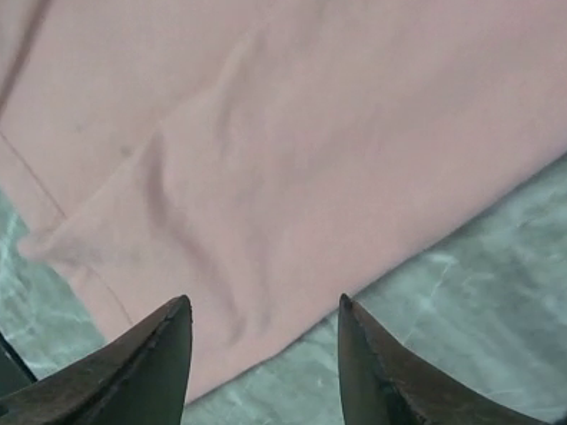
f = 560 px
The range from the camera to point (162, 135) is 0.259 m.
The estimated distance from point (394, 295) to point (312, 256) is 0.038 m.
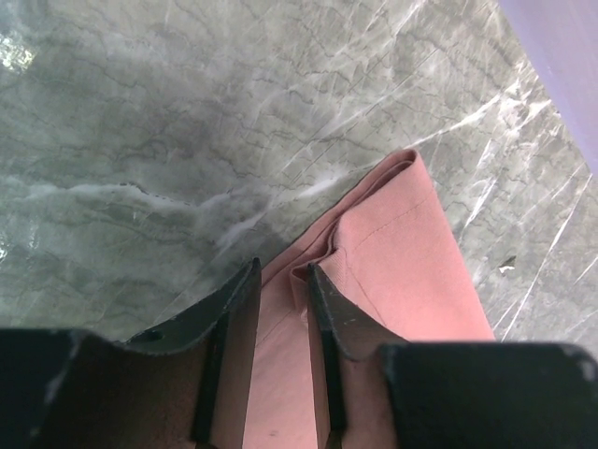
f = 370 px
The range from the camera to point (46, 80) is 0.104 m.
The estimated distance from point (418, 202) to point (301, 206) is 0.067 m.
